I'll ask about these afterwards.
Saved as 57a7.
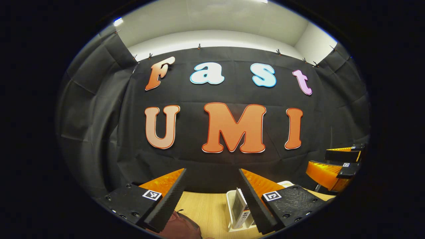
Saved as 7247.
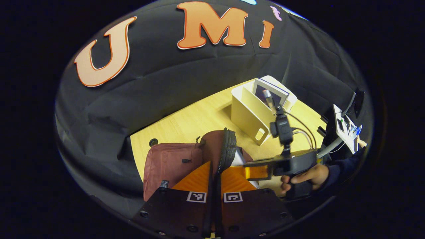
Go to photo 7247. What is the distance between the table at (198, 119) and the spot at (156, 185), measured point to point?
About 410 mm

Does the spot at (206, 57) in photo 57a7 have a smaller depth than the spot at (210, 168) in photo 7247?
Nope

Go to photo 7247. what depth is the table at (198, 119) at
About 557 mm

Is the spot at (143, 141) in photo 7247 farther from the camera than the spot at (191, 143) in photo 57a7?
Nope

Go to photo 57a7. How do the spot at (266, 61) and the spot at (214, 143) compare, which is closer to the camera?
The spot at (214, 143)

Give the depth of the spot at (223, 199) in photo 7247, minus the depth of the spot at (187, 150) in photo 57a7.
-534 mm

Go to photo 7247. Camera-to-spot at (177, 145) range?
About 353 mm

